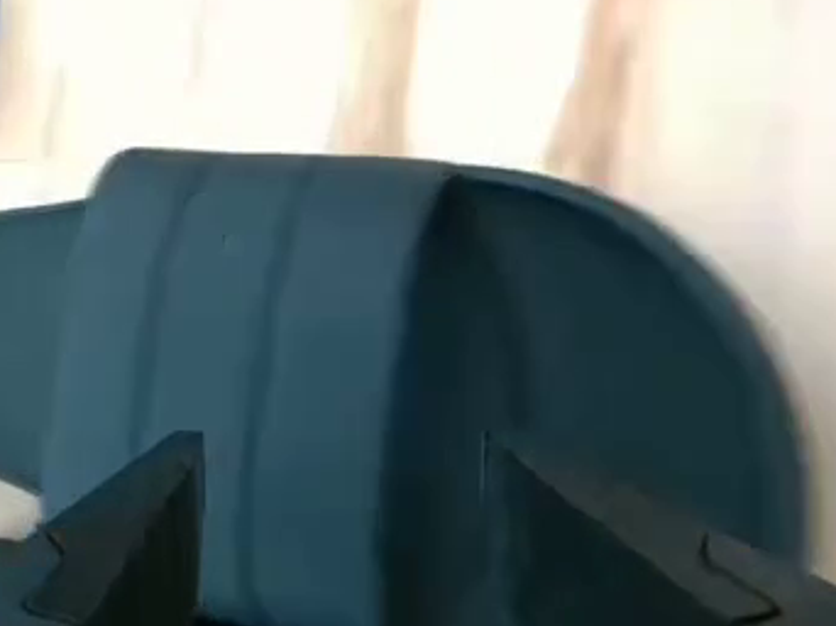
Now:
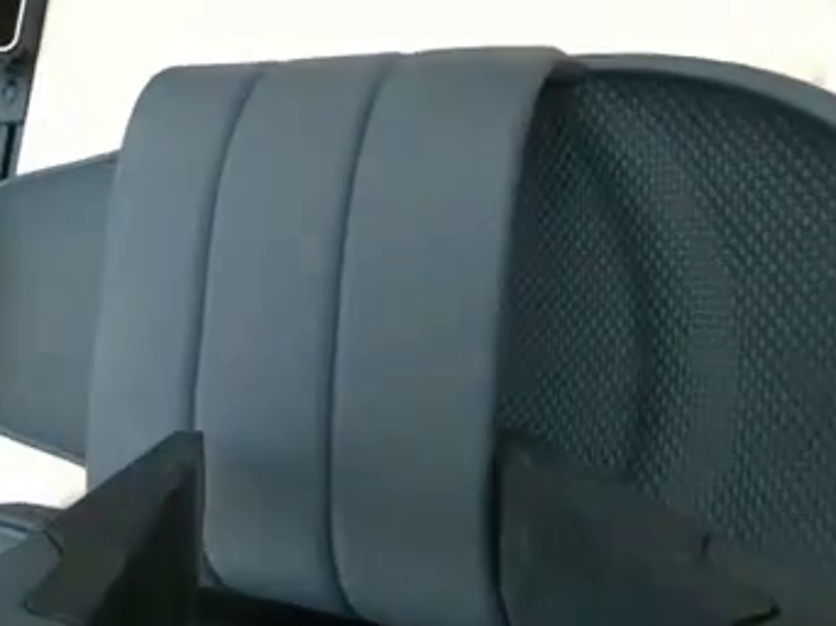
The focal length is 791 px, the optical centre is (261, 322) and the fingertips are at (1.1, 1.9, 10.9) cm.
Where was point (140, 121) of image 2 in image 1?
[104, 190]
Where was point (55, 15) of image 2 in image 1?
out of view
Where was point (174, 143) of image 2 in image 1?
[135, 209]
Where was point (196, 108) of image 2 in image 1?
[156, 183]
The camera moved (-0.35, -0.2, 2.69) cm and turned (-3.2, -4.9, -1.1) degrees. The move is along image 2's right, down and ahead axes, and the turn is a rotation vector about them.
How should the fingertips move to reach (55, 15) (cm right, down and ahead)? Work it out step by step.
Match in image 1: out of view, so can't triangulate
Depth ~ 26.8 cm
Right of the camera ~ -7.1 cm
Down from the camera ~ -10.5 cm
From the fingertips = (right, down, depth) - fingertips = (-7.1, -10.5, 26.8) - (1.1, 1.9, 10.9) = (-8.2, -12.4, 15.9) cm
Between the fingers? no
